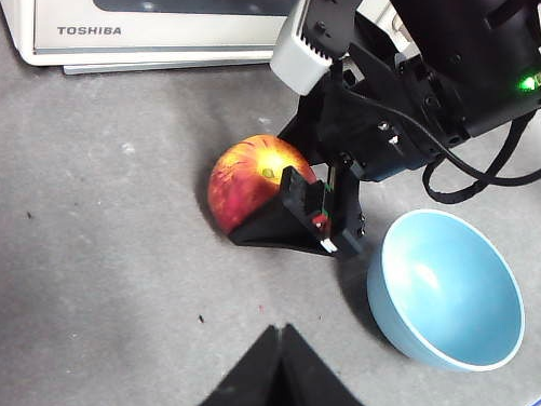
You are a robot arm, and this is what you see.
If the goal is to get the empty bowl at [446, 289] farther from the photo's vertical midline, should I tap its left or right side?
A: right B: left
B

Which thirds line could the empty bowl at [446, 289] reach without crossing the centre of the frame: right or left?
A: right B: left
A

